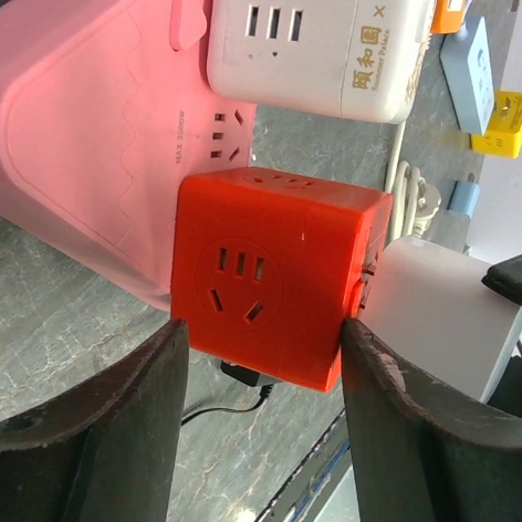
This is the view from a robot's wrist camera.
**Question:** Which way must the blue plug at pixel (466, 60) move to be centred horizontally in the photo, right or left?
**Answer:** Left

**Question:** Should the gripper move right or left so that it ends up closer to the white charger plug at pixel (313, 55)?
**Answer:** Right

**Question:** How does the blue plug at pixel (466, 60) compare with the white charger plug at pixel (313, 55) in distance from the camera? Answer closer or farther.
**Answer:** Farther

